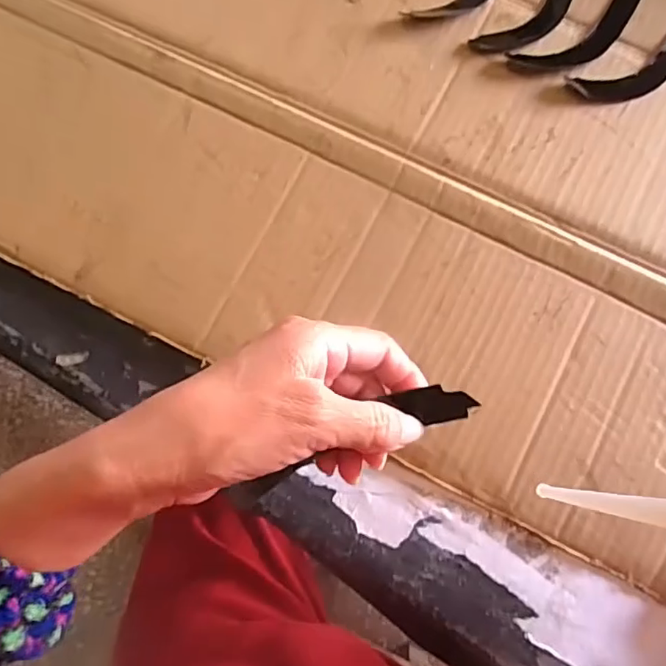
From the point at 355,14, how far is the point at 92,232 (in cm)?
25.0

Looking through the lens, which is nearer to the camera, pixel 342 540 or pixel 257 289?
pixel 342 540

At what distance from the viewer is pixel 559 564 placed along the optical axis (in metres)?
0.330

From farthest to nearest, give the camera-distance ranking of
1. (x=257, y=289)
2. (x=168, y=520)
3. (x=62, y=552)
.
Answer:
(x=168, y=520), (x=257, y=289), (x=62, y=552)

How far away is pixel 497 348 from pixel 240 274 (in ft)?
0.581

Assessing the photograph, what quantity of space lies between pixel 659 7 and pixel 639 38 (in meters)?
0.035

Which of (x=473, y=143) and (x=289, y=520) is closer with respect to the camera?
(x=289, y=520)

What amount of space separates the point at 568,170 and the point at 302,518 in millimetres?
297

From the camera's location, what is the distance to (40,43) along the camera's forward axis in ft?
1.450

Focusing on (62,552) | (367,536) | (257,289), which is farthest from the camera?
(257,289)

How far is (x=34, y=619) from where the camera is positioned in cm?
21.9

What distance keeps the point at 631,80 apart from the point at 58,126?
414 mm

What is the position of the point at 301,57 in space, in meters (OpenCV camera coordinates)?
(-0.022, -0.197, 0.424)

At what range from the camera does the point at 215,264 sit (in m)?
0.385

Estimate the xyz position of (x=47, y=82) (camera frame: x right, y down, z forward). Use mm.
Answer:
(-208, -181, 432)

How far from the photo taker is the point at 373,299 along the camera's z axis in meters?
0.373

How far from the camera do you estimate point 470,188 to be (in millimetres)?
391

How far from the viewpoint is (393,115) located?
409 mm

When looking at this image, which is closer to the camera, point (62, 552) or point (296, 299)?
point (62, 552)

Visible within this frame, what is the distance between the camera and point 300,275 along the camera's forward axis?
379 mm

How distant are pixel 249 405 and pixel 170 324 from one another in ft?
0.642

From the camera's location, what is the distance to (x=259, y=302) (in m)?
0.377

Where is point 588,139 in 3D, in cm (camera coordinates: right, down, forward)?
(18.0, -13.4, 40.3)
